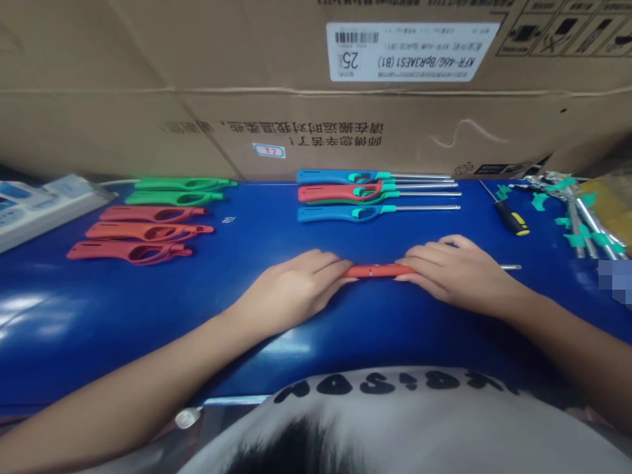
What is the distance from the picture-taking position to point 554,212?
0.301 meters

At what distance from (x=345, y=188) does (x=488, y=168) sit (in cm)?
25.6

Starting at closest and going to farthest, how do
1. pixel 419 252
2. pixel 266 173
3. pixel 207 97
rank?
pixel 419 252 → pixel 207 97 → pixel 266 173

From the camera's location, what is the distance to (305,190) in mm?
336

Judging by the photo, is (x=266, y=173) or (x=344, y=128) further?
(x=266, y=173)

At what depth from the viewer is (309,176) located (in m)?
0.352

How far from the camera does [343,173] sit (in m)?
0.348

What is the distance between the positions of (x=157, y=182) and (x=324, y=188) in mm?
284

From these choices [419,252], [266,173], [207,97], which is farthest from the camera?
[266,173]

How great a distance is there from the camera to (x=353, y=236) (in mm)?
328

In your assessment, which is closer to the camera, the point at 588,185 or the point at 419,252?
the point at 419,252

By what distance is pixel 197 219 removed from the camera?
0.368 m

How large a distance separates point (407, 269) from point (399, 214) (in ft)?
0.448

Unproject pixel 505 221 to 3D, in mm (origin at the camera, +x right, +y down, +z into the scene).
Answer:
(302, -33, 291)

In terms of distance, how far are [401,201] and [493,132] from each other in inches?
6.60

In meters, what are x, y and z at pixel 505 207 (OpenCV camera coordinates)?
(0.306, -0.064, 0.295)

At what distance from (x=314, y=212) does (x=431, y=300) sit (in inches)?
9.00

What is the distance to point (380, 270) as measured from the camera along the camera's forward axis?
0.797 feet

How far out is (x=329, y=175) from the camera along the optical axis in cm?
34.6

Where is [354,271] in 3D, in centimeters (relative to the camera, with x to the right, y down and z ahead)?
(4.6, 5.4, 24.4)

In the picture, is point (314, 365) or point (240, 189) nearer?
point (314, 365)

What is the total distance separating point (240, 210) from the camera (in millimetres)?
373

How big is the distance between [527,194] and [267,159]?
1.489 feet
